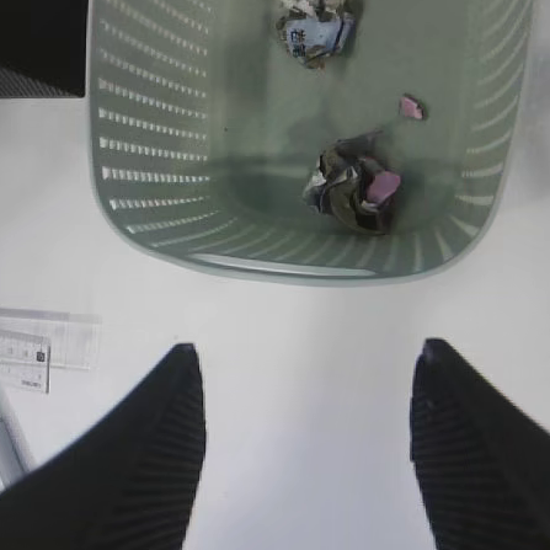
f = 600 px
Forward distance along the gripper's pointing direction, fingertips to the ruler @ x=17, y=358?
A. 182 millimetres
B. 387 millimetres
A. 182 millimetres
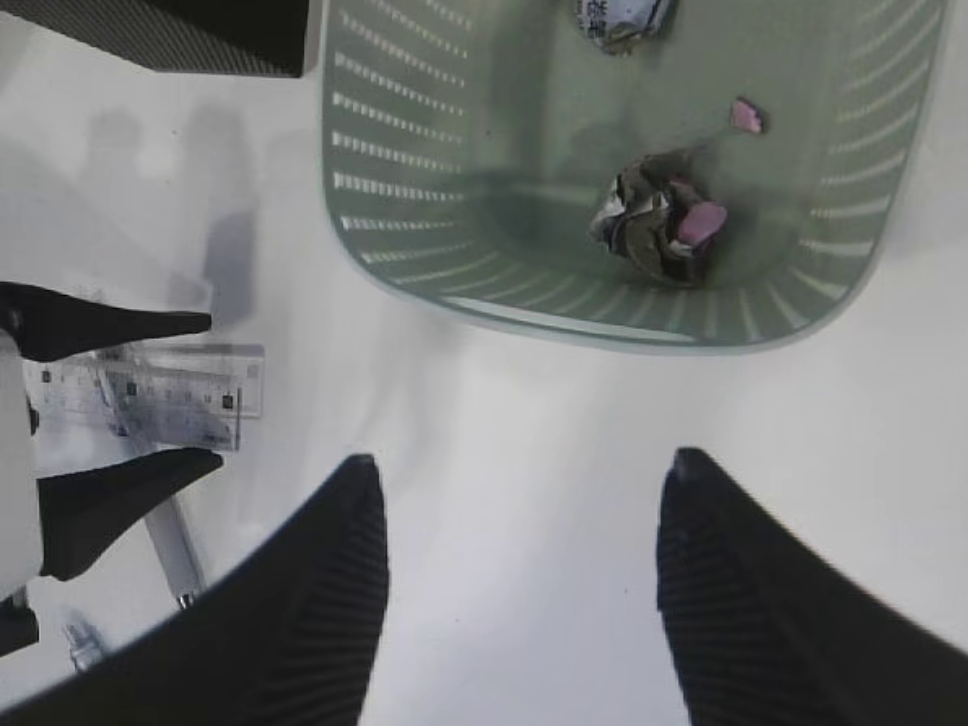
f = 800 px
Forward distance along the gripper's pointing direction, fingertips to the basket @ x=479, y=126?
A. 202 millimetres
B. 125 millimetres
A. 202 millimetres
